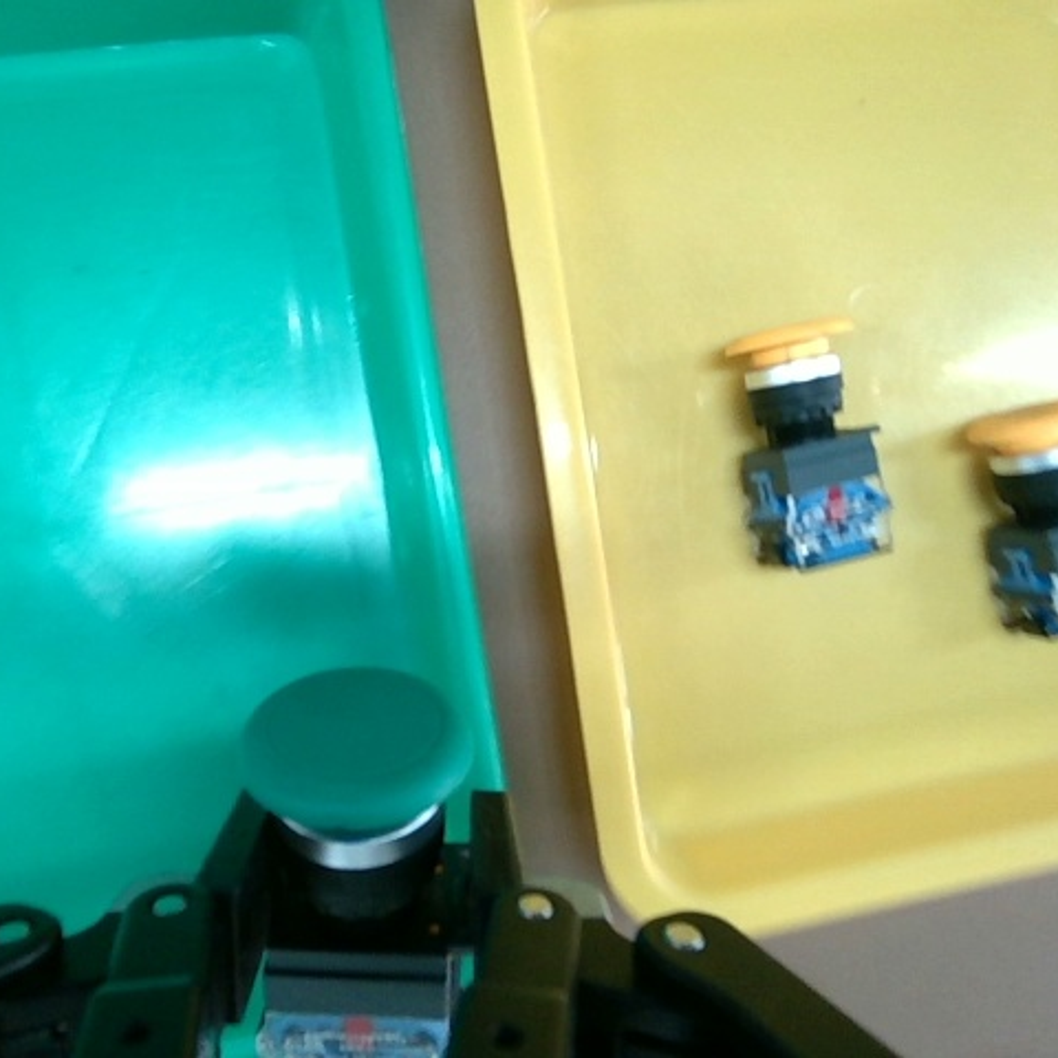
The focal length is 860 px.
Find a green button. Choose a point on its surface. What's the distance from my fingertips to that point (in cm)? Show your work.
Where the fingertips would meet: pixel (379, 843), depth ≈ 16.4 cm
Green button: pixel (353, 750), depth ≈ 13.8 cm
Ahead = object depth - fingertip depth = 13.8 - 16.4 = -2.6 cm
Right of the fingertips ≈ -0.2 cm
Down from the fingertips ≈ -2.4 cm
Total distance = √(ahead² + right² + down²) = √((-2.6)² + (-0.2)² + (-2.4)²) = 3.5 cm
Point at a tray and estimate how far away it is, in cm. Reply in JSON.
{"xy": [823, 743], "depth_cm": 30.1}
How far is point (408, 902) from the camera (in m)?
0.136
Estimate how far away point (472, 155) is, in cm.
28.1
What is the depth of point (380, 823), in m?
0.128
